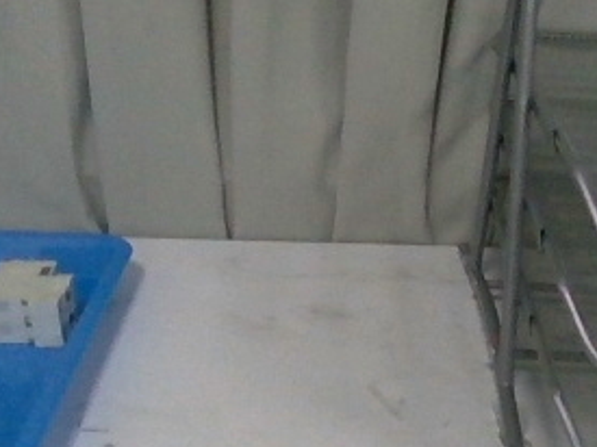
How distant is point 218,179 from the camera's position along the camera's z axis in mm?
724

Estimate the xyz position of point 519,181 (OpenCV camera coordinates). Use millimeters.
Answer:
(124, -23, 487)

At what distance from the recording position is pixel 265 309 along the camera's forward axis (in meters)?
0.653

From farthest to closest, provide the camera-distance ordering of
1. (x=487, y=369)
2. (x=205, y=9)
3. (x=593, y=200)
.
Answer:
(x=205, y=9) → (x=487, y=369) → (x=593, y=200)

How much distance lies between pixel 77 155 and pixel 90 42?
0.311 ft

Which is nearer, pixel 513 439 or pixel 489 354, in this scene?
pixel 513 439

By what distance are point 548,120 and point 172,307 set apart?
1.041 feet

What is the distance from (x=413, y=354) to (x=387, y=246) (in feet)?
0.542

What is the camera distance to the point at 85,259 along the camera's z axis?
2.180 feet

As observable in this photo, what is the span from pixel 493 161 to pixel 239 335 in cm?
22.9

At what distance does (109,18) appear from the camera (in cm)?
65.8

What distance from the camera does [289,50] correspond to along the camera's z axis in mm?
671

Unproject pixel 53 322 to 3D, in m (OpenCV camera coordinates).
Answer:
(-0.164, 0.066, 0.577)

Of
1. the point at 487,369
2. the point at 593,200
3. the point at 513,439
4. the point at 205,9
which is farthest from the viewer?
the point at 205,9

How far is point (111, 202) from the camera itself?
0.734 m

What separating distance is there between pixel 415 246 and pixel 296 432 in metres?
0.272

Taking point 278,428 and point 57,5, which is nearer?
point 278,428

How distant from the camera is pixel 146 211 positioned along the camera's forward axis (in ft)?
2.422

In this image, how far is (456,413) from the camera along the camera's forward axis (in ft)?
1.760

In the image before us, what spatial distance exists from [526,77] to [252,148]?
280mm

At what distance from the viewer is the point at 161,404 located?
546 mm

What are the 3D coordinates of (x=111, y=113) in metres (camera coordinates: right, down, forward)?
(-0.146, -0.085, 0.696)

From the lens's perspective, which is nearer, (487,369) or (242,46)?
(487,369)
